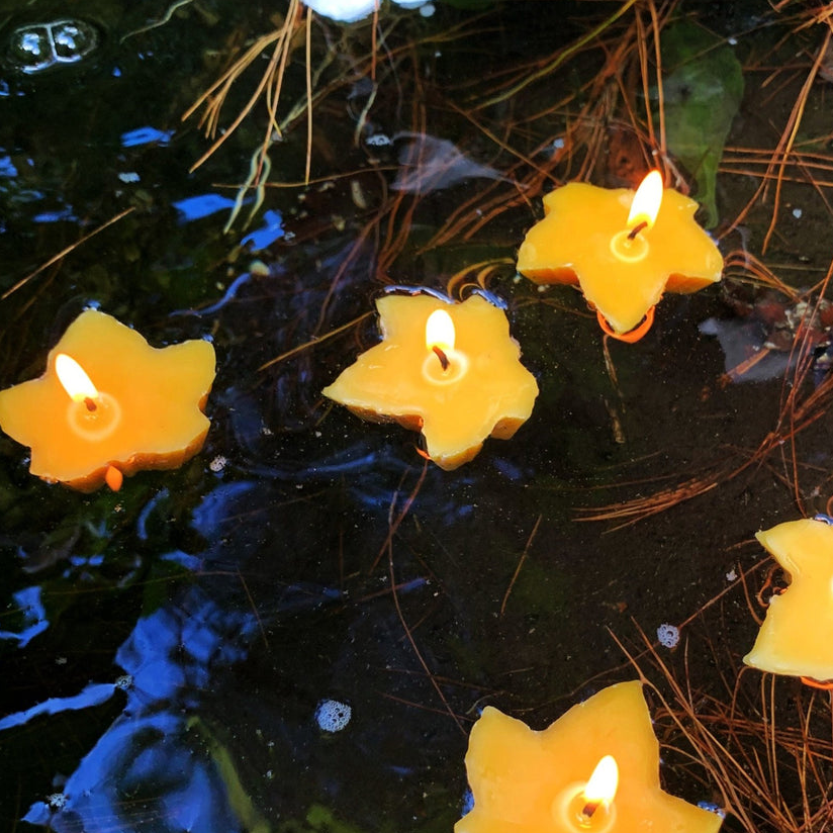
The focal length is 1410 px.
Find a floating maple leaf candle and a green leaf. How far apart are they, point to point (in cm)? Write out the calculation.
Floating maple leaf candle: pixel (582, 809), depth ≈ 24.1 cm
Green leaf: pixel (699, 102), depth ≈ 32.0 cm
Gap in the image plane ≈ 14.1 cm
Depth gap = 32.0 − 24.1 = 7.9 cm
Distance = √(gap in the image plane² + depth gap²) = √(14.1² + 7.9²) = 16.2 cm
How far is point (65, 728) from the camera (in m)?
0.26
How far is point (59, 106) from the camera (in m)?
0.31
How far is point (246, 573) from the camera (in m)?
0.27
